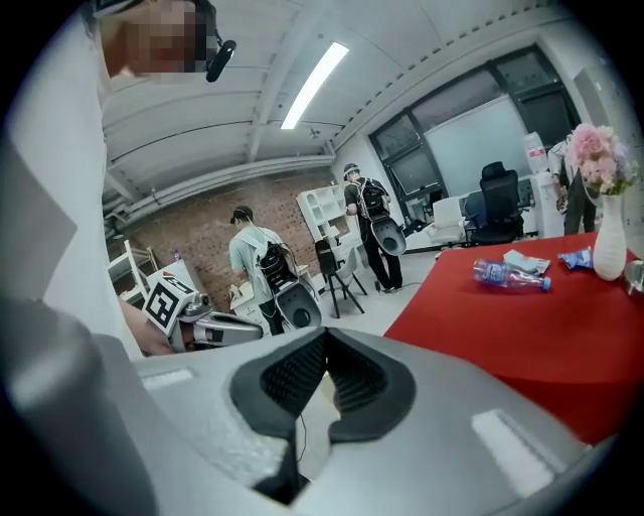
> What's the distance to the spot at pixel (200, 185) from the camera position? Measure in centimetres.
169.1 centimetres
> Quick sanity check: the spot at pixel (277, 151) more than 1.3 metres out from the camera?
yes
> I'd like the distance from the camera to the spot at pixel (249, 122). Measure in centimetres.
156.1 centimetres
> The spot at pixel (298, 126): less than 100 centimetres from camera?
no
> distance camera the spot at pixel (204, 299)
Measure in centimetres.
22.6 centimetres
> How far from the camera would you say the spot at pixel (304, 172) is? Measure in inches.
118.5 inches
